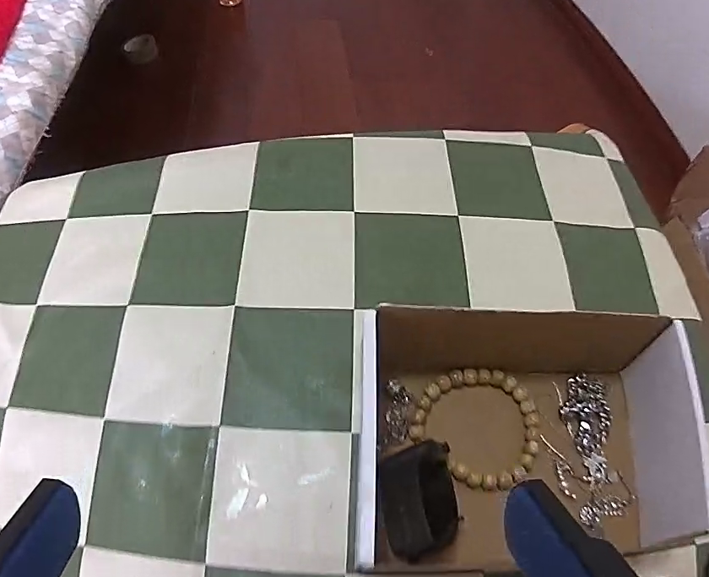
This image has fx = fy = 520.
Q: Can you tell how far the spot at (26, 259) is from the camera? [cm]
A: About 33.2 centimetres.
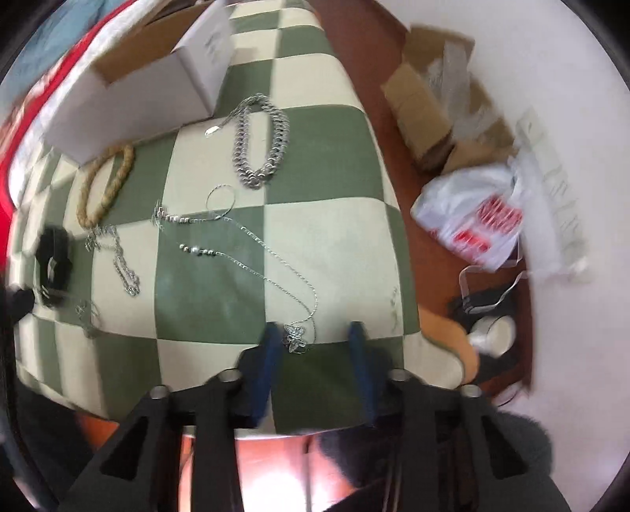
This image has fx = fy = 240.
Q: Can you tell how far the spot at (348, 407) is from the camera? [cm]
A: About 11.7 centimetres.
